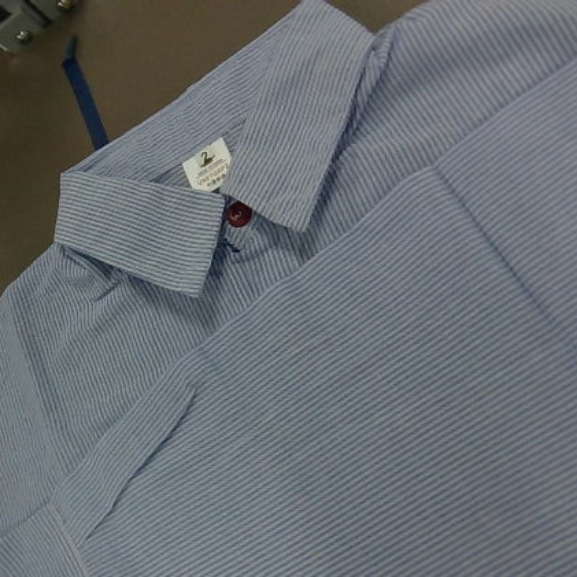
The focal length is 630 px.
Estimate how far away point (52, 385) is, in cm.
35.6
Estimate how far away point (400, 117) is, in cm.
29.1
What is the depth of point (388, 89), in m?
0.293
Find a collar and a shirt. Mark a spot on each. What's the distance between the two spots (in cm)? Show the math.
Collar: pixel (287, 85), depth ≈ 30.7 cm
Shirt: pixel (324, 425), depth ≈ 28.3 cm
Offset across the image ≈ 16.2 cm
Depth offset = 30.7 - 28.3 = 2.4 cm
Straight-line distance = √(offset across the image² + depth offset²) = √(16.2² + 2.4²) = 16.4 cm
